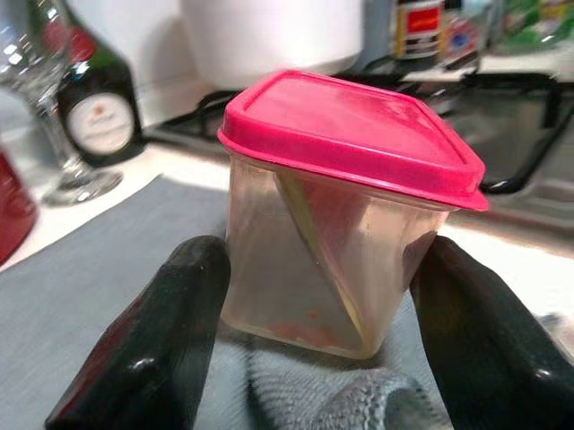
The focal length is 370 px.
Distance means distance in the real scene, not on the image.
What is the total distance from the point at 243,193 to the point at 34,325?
0.457ft

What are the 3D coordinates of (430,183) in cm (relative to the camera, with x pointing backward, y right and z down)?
(-7.7, 3.0, -0.7)

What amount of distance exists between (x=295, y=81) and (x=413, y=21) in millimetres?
432

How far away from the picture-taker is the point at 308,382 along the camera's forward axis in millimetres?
108

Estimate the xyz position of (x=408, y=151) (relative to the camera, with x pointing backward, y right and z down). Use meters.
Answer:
(-0.079, 0.026, -0.014)

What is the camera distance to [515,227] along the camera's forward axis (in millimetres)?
171

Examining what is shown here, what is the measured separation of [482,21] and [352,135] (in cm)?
55.6

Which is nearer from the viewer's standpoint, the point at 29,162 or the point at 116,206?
the point at 116,206

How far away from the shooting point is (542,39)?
493 millimetres

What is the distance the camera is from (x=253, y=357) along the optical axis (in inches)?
4.55

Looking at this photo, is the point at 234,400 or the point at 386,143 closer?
the point at 386,143

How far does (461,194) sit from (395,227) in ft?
0.06

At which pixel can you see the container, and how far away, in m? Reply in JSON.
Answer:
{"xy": [341, 225], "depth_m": 0.090}

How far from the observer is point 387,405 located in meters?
0.08

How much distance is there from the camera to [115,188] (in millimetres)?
309

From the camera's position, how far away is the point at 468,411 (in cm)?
6.8

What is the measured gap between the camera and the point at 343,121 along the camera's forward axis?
93 millimetres

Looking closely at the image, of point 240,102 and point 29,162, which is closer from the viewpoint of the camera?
point 240,102
